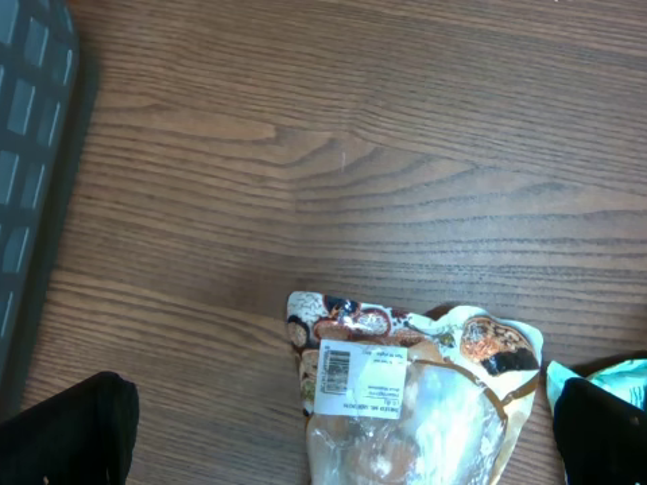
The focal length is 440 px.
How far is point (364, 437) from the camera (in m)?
0.237
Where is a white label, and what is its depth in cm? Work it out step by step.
Position in the image: (360, 369)
Edges: (317, 376), (404, 384)
Size in pixels = sqrt((404 - 317)^2 + (384 - 376)^2) = 87 px
Actual size: about 4.8 cm
Distance = focal length * actual size / size in pixels = 440 * 4.8 / 87 = 24.3 cm
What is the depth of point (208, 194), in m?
0.284
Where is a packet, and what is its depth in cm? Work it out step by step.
Position in the image: (417, 383)
Edges: (301, 388), (535, 388)
Size in pixels = 535 - 301 = 234 px
Actual size: about 13.7 cm
Distance = focal length * actual size / size in pixels = 440 * 13.7 / 234 = 25.8 cm
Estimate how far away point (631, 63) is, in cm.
27.6
